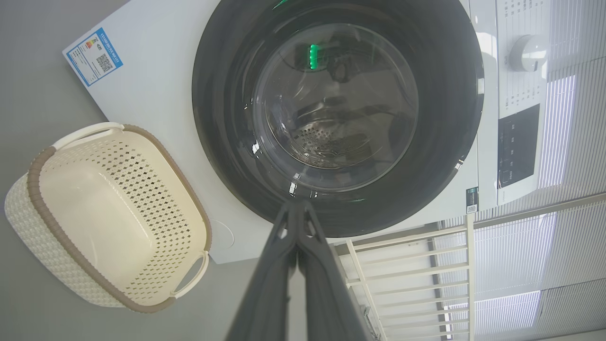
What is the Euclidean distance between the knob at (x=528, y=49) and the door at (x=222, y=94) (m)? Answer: 0.469 m
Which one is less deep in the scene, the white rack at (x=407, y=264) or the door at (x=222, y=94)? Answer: the door
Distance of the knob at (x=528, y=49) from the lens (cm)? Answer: 31.8 cm
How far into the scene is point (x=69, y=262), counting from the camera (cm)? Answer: 26.3 cm
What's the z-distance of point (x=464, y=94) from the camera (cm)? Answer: 32.6 cm
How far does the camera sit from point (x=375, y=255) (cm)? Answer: 130.4 cm
